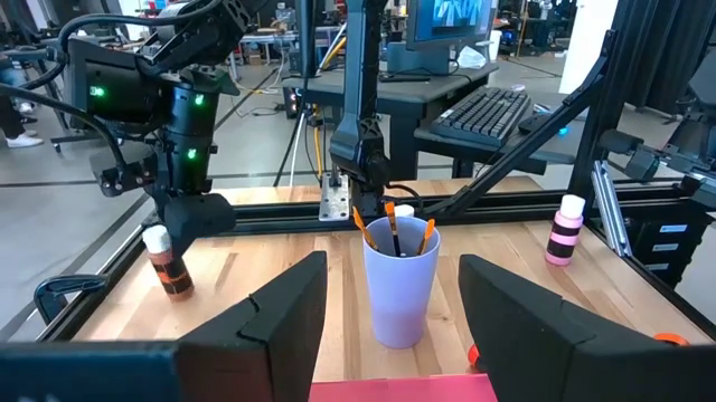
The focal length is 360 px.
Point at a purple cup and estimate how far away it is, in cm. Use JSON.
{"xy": [401, 277], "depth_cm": 34.3}
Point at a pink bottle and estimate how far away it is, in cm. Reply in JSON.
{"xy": [567, 217], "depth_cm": 48.0}
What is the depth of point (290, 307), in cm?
7.1
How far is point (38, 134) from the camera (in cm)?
364.5
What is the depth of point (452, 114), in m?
0.86
